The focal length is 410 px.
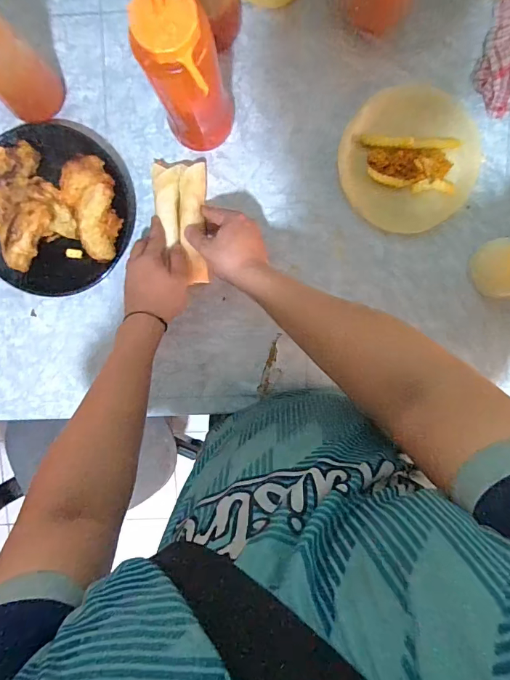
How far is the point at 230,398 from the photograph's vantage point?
0.597 m

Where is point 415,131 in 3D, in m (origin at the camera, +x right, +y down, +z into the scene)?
(0.212, -0.276, 0.541)

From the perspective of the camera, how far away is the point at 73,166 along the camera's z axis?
514 millimetres

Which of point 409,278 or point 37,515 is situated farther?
point 409,278

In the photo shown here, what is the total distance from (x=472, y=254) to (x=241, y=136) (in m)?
0.353

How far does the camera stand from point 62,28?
546 millimetres

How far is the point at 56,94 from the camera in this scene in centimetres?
54.4

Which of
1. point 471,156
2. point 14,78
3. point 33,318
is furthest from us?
point 33,318

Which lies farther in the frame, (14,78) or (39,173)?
(39,173)

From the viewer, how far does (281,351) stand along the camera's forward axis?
0.578 m

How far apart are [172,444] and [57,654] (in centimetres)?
94.3

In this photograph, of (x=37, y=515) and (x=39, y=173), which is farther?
(x=39, y=173)

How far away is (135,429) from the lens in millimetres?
421

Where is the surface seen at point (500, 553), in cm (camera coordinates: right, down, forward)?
(11.5, 10.0, 18.8)

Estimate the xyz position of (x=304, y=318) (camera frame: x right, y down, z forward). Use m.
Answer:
(0.050, -0.022, 0.417)

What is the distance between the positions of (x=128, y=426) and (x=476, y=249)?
499mm

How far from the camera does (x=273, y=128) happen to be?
0.552m

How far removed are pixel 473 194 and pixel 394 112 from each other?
0.495 feet

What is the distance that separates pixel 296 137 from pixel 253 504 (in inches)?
18.62

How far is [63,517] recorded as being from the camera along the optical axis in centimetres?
34.0

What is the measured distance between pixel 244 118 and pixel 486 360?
472 mm

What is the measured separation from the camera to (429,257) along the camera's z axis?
56.6cm

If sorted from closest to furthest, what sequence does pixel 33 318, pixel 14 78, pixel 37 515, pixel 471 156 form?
pixel 37 515
pixel 14 78
pixel 471 156
pixel 33 318
